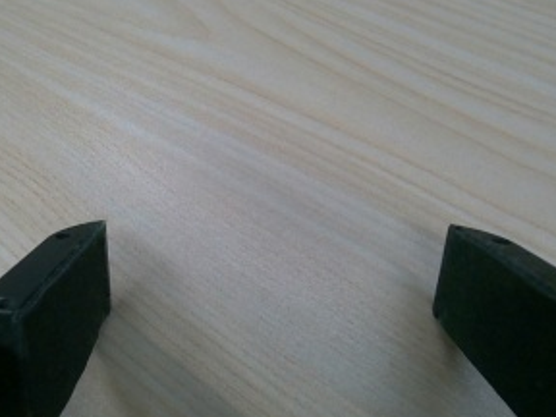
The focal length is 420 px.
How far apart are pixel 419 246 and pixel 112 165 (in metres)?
0.089

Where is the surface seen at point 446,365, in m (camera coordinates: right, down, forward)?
(0.039, 0.037, 0.102)

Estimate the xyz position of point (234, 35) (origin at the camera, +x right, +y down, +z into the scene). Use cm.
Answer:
(-1.6, -6.3, 15.2)

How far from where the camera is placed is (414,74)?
15.0cm

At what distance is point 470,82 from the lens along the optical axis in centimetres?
15.0

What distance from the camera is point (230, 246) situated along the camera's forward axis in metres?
0.111

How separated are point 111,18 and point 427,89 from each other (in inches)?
4.57

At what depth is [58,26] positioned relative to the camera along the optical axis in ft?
0.482

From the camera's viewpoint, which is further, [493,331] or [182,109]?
[182,109]

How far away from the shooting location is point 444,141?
0.446 ft

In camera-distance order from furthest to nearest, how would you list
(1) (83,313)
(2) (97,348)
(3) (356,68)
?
1. (3) (356,68)
2. (2) (97,348)
3. (1) (83,313)

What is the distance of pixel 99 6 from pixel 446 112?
0.131m

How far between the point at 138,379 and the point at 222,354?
2.0 cm

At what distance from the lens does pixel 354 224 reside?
0.388 feet

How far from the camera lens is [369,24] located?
0.528ft

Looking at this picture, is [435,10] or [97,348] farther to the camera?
[435,10]

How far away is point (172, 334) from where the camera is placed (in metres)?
0.098

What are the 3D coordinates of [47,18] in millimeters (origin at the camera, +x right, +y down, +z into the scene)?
(-86, -71, 149)

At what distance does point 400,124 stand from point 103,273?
10.1cm

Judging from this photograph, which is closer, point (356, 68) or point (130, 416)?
point (130, 416)

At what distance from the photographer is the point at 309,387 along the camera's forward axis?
3.78 inches

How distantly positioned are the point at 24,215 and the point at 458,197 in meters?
0.123

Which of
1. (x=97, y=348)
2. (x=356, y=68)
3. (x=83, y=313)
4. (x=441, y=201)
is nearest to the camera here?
(x=83, y=313)
